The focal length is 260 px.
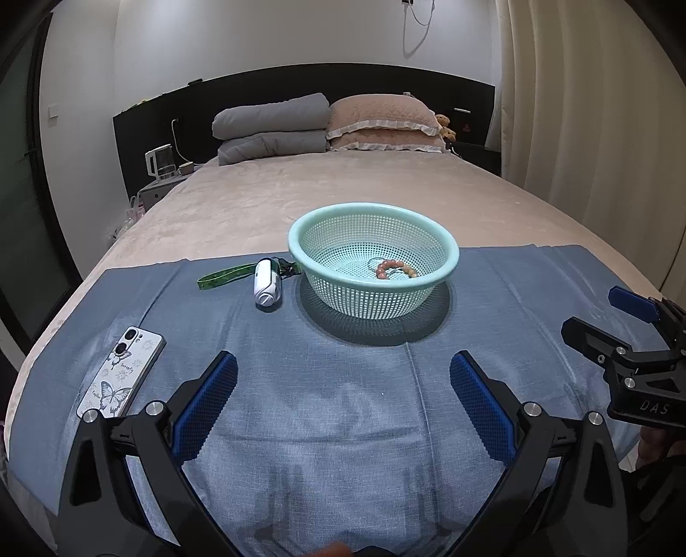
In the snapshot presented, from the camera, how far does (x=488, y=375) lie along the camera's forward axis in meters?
0.24

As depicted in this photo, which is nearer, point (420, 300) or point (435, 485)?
point (435, 485)

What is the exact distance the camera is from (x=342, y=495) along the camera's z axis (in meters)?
0.16

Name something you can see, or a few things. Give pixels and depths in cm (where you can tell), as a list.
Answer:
- blue cloth (343, 407): 22.0 cm
- white gadget (268, 285): 32.0 cm
- bead bracelet (394, 266)
- mint mesh basket (373, 227)
- green strap (223, 277): 36.6 cm
- phone (122, 377)

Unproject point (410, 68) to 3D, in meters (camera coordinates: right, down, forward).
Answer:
(0.468, -1.449, 1.350)

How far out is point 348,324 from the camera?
30.6cm

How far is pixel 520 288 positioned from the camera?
1.132 feet

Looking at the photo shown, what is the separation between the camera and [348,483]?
0.16 m

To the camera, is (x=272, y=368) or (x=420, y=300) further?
(x=420, y=300)

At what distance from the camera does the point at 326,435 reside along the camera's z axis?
7.84 inches

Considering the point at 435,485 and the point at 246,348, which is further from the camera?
the point at 246,348

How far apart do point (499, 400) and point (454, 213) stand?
580 millimetres

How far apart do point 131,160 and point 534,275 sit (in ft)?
7.85

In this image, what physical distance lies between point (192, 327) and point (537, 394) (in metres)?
0.42

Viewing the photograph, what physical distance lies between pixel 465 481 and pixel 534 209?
79.1cm

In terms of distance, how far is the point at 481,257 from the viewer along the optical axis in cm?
41.4

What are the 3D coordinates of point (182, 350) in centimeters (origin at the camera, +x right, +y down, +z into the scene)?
(-19.3, 8.7, 26.9)

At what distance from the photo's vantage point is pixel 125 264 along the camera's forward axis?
43.4 centimetres
